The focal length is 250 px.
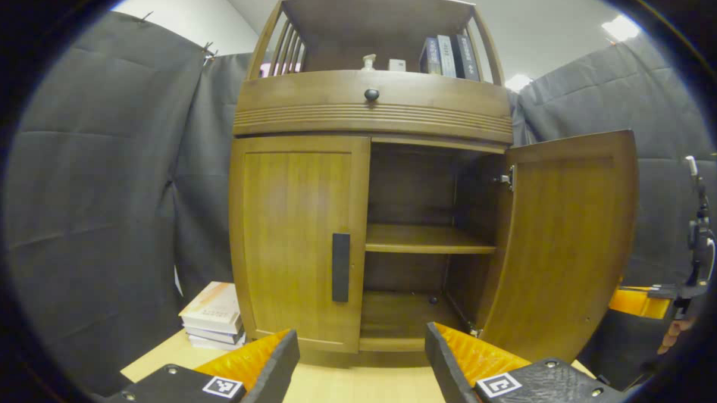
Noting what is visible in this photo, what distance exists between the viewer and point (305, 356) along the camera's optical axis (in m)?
0.540

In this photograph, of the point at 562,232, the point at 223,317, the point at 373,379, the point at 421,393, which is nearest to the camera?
the point at 562,232

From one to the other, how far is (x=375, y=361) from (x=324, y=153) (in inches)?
24.75

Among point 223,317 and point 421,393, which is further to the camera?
point 223,317

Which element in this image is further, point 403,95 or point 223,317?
point 223,317

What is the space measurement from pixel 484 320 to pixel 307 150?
0.578 m

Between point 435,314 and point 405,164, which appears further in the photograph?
point 405,164

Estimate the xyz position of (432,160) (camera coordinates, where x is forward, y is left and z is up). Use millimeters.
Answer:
(820, -261, 168)

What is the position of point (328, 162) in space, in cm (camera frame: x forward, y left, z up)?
(45.7, 5.7, 8.6)

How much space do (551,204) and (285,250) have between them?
506mm

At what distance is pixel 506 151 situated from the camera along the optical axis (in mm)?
427

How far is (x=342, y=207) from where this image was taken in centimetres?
46.2

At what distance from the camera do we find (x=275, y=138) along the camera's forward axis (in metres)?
0.457

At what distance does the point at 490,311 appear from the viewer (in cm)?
42.4

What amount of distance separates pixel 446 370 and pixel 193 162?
4.031ft

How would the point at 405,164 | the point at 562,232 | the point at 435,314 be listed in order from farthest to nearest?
1. the point at 405,164
2. the point at 435,314
3. the point at 562,232

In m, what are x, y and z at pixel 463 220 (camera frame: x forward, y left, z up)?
(0.718, -0.335, -0.064)

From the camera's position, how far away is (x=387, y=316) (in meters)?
0.663

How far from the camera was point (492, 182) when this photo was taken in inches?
19.93

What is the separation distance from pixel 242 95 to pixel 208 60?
3.352 ft

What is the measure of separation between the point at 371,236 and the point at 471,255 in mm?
304

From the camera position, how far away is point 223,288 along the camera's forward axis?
718 millimetres

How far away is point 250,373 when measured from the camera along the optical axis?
0.078 metres
